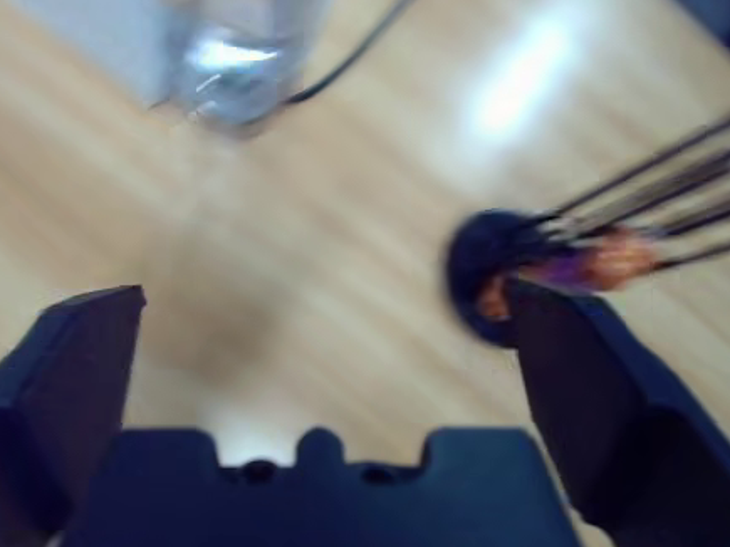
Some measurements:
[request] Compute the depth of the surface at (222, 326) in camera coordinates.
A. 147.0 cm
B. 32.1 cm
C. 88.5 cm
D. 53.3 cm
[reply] B
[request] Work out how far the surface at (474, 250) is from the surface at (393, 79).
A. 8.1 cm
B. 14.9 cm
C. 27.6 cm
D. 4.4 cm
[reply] B
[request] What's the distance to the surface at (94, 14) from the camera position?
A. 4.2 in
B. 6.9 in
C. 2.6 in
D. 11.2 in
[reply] D
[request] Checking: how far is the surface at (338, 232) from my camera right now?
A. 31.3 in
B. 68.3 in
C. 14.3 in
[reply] C
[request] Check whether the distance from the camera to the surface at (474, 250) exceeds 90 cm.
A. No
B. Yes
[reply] A
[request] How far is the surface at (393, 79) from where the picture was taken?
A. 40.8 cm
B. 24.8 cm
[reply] A
